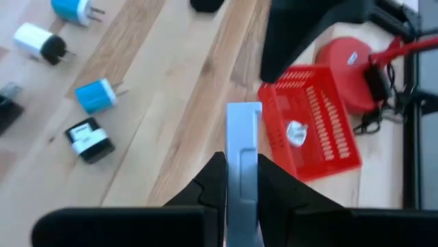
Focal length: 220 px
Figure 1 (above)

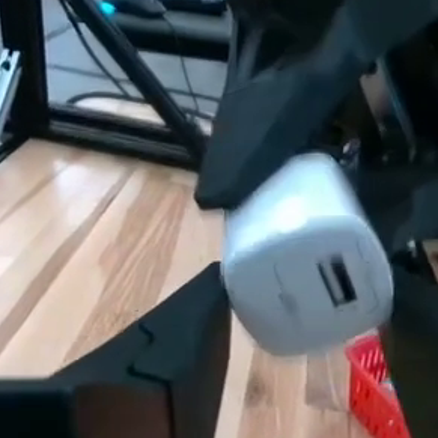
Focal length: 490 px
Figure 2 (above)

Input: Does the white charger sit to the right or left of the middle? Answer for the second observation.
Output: right
